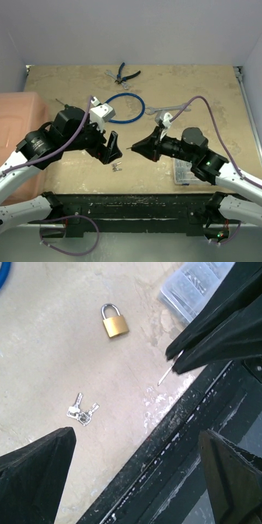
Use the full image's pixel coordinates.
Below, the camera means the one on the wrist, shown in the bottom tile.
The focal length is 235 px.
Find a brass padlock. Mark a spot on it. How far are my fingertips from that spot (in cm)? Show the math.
Where the fingertips would meet: at (136, 433), depth ≈ 14.8 cm
Brass padlock: at (114, 321), depth ≈ 39.5 cm
Forward = object depth - fingertip depth = 39.5 - 14.8 = 24.7 cm
Right of the fingertips ≈ -4.9 cm
Down from the fingertips ≈ -14.8 cm
Total distance = √(forward² + right² + down²) = √(24.7² + (-4.9)² + (-14.8)²) = 29.2 cm
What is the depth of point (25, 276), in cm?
36.7
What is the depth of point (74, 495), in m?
0.369
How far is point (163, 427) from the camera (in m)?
0.422
